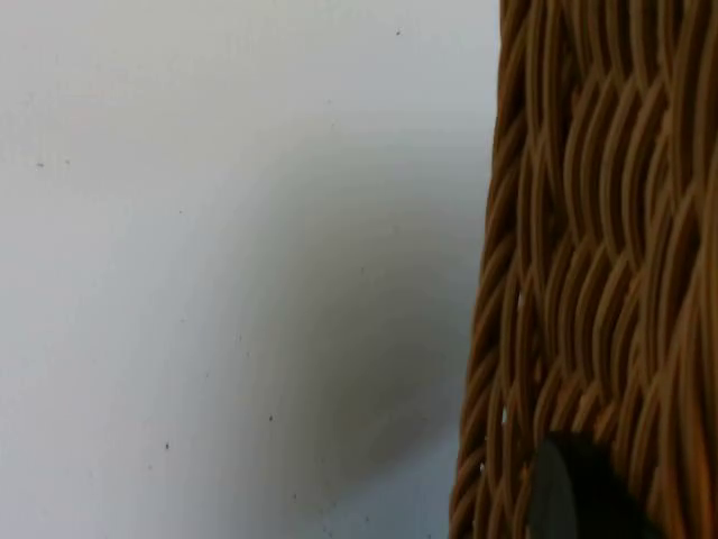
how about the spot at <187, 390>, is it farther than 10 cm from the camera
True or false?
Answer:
True.
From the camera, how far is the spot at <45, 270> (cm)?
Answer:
Depth: 19.3 cm.
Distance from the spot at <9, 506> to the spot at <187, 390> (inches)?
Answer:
It comes to 2.4 in.
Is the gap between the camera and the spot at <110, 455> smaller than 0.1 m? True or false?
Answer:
False.
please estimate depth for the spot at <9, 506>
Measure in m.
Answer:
0.195 m.
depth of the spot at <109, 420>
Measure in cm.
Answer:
About 21.3 cm from the camera.
